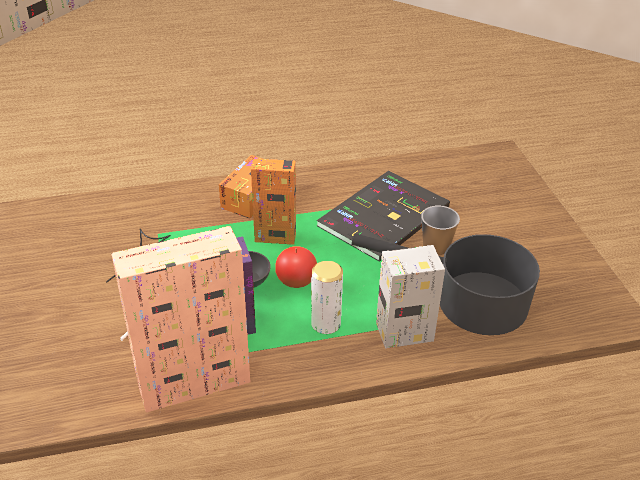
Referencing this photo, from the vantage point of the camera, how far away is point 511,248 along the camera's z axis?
146.9 cm

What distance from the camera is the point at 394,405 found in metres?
2.221

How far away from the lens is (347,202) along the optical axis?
5.493 feet

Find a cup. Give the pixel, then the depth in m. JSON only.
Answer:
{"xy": [439, 221], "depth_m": 1.587}

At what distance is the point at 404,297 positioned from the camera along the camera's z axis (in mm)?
1305

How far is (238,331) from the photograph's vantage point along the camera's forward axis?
123.0cm

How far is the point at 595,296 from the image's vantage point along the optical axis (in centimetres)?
148.8

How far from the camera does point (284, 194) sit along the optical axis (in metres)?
1.509

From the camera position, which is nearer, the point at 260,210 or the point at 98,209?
the point at 260,210

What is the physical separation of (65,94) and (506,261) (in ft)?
8.539

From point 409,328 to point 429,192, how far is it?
439mm

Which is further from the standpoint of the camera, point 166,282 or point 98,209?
point 98,209

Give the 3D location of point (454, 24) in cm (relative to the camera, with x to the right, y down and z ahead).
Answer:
(70.2, -112.5, 412.7)

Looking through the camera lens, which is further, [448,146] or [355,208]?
[448,146]

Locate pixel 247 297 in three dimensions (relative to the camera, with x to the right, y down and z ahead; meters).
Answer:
(-0.123, 0.097, 1.340)

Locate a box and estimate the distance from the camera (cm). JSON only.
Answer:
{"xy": [409, 295], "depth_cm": 130.5}

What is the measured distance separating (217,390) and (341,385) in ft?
0.672

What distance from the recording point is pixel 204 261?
111.6 cm

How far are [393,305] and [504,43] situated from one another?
117.38 inches
